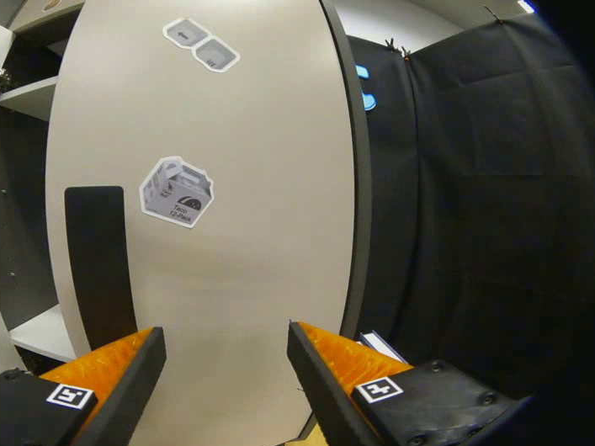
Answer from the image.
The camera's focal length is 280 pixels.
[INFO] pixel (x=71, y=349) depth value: 25.4 centimetres
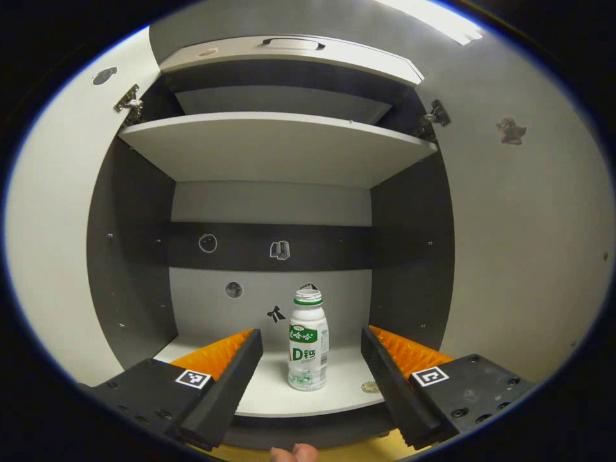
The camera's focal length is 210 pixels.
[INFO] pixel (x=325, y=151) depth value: 31.5 centimetres
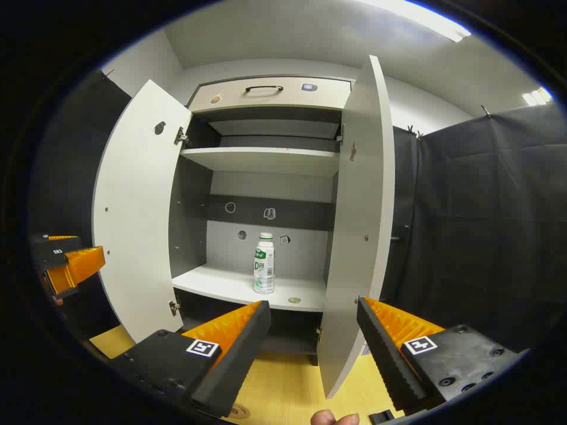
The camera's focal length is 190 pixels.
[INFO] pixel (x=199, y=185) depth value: 66.9 centimetres
